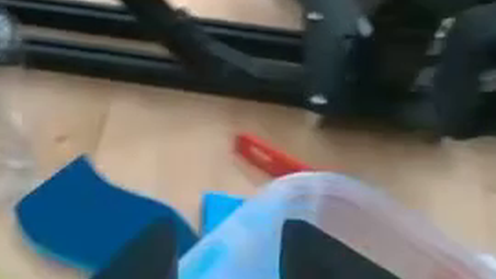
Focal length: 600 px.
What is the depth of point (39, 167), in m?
0.420
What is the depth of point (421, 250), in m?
0.378
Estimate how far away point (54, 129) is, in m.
0.447
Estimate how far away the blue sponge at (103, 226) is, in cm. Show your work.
True size ≈ 5.9 cm
Edges: (79, 267), (124, 192)
Apparent size = √((124 − 79)² + (267 − 192)²) = 87 px
Distance from the camera = focal length × true size ÷ apparent size = 600 × 5.9 ÷ 87 = 40.7 cm
